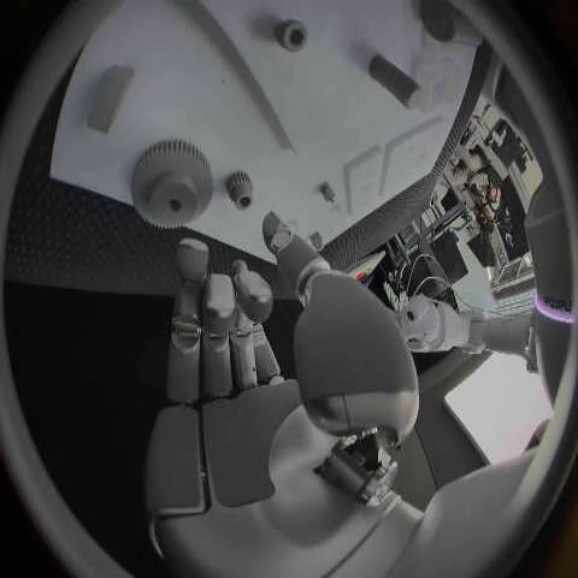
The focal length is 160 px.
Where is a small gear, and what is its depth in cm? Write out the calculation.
Location: (240, 186)
Edge pixels: (239, 171), (239, 208)
Size in the image = 208 - 171 = 37 px
Real size ≈ 2.6 cm
Depth = focal length * real size / size in the image = 160 * 2.6 / 37 = 11.2 cm
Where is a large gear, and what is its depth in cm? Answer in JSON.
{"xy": [174, 183], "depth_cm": 7.8}
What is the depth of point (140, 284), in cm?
16.2
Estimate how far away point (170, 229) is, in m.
0.130
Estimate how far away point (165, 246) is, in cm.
14.3
